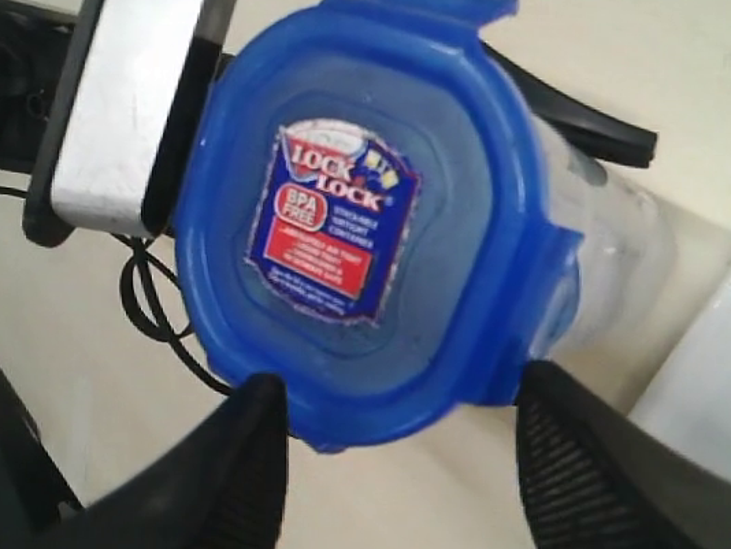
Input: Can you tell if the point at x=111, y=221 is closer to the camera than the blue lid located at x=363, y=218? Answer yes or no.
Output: no
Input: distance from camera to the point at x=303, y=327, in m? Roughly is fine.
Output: 0.15 m
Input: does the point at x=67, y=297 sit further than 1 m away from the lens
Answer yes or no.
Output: no
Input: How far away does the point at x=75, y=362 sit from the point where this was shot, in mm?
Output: 459 mm
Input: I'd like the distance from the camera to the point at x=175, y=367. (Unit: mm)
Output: 408 mm
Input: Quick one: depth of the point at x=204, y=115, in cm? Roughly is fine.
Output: 16 cm
